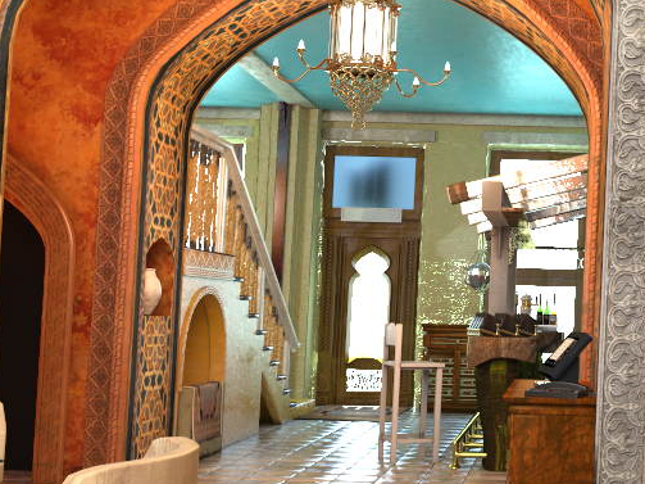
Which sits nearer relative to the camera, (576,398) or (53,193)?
(576,398)

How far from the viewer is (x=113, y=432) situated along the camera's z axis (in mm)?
8952

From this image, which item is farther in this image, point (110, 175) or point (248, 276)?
point (248, 276)

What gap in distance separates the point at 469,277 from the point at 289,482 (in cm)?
463

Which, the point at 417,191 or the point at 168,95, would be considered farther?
the point at 417,191

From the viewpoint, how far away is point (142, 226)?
928 cm

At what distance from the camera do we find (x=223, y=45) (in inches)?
384

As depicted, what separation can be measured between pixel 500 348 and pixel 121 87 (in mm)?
3858

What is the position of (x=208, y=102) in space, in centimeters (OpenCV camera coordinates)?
(-163, -204, 1683)

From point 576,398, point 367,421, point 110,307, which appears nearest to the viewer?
point 576,398

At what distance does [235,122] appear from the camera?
56.4 feet

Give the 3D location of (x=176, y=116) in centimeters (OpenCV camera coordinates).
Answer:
(-122, -107, 990)

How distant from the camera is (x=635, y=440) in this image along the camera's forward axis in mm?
5035

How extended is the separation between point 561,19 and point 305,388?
9104mm

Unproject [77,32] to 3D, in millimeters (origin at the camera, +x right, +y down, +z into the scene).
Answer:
(-1905, -1653, 9337)

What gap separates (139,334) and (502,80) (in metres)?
6.56

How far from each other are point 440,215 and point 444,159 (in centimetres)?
83

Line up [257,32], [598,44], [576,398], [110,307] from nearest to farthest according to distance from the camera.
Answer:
[576,398], [598,44], [110,307], [257,32]

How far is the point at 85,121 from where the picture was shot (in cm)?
927

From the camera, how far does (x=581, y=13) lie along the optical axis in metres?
8.48

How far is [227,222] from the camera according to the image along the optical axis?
11828 millimetres

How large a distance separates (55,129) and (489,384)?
4245mm

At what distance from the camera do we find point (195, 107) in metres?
10.2
